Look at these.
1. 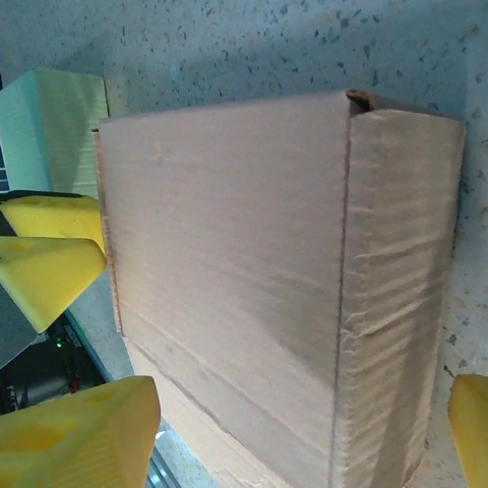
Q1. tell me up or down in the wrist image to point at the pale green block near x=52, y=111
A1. up

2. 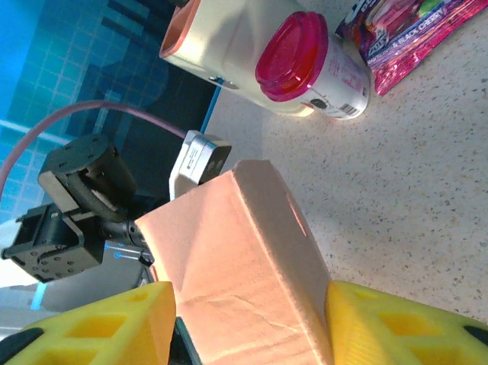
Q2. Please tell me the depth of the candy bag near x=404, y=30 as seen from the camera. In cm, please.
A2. 28.2 cm

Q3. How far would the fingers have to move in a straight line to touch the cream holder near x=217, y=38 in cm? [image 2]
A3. 30.7 cm

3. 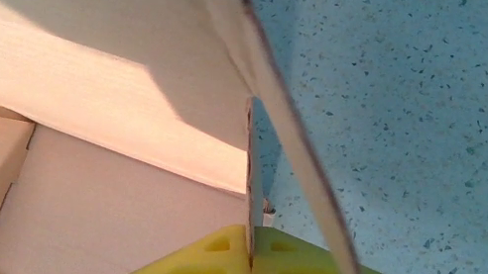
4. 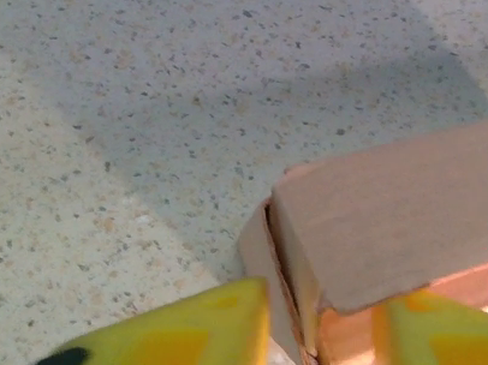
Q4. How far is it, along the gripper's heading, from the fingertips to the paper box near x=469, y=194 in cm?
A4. 1.6 cm

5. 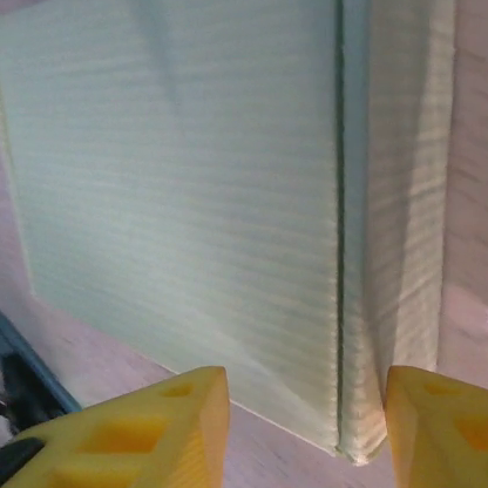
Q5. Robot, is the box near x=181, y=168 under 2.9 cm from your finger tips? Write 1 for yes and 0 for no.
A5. 0

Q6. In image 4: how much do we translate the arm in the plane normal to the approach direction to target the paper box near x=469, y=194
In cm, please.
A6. 3.2 cm to the right, 1.6 cm up

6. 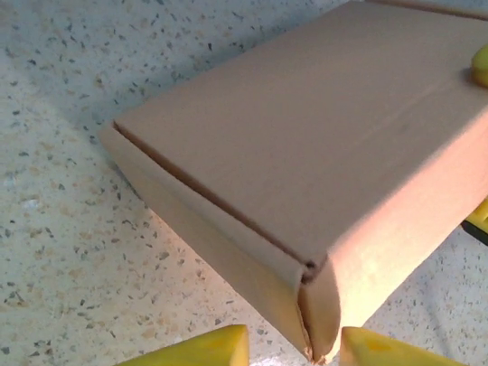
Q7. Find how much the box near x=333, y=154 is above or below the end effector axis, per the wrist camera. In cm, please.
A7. 4.3 cm up

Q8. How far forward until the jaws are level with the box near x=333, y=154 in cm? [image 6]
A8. 2.9 cm

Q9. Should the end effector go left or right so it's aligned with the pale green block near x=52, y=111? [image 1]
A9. left

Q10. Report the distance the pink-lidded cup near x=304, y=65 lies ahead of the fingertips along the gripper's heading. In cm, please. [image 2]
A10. 23.4 cm

